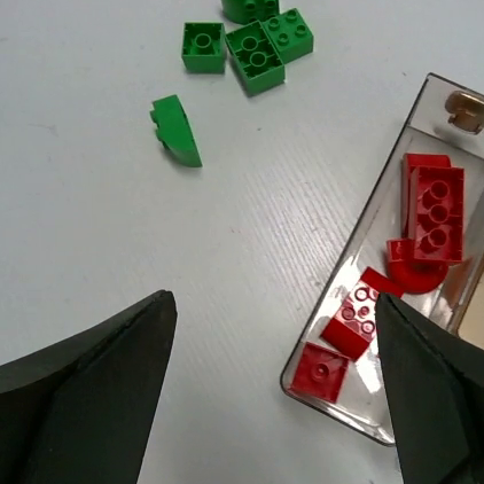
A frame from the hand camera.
Left or right: where is the red bricks @ (437, 207) relative to the jaws? For alignment with the red bricks @ (437, 207), the direction of travel is right.
Would the red bricks @ (437, 207) remain out ahead of the end effector after it moves 30 centimetres forward? Write 1 for yes and 0 for no. 0
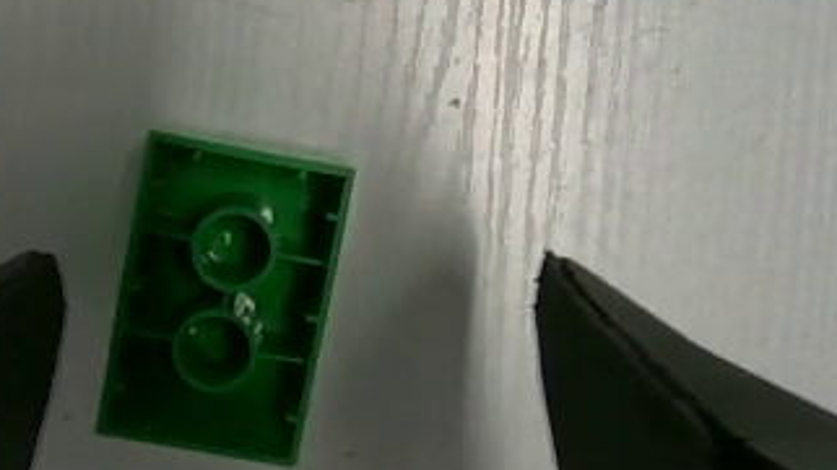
Left or right: where is the green brick relative to the jaws? For alignment with the green brick, the direction of travel is left.
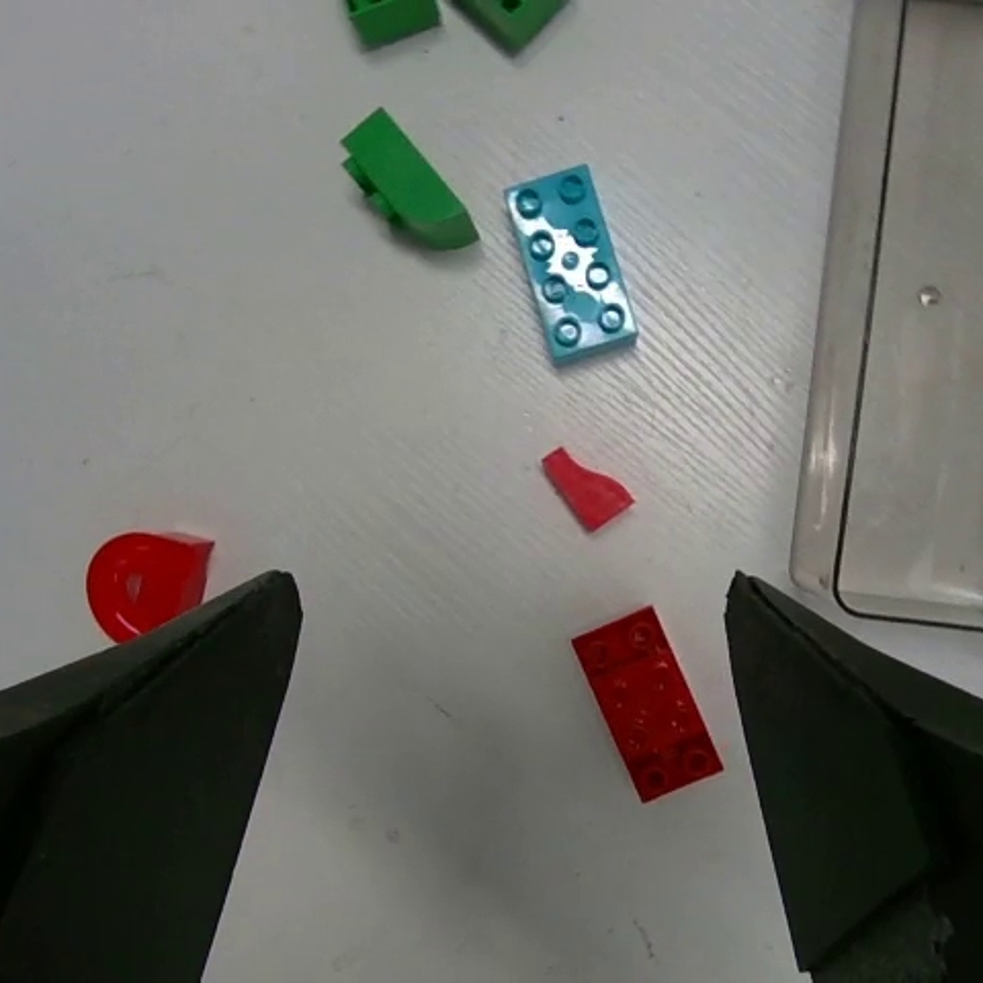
Left or right: where is the red brick @ (648, 703) relative to the jaws? For alignment with the red brick @ (648, 703), the direction of travel is right.
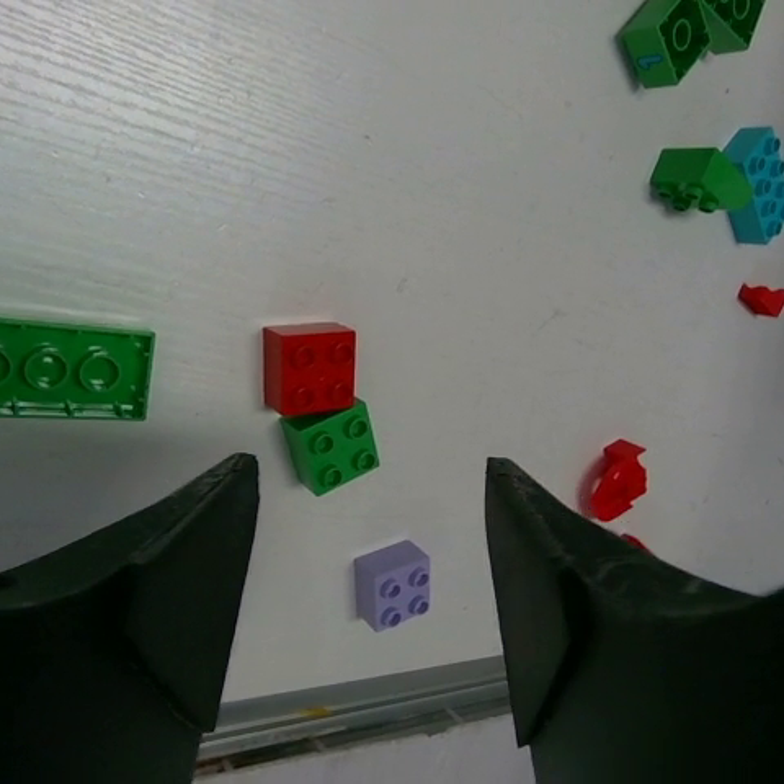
Left or right: where is the green brick @ (330, 448) relative to the jaws? For alignment with the green brick @ (330, 448), the direction of travel is left.
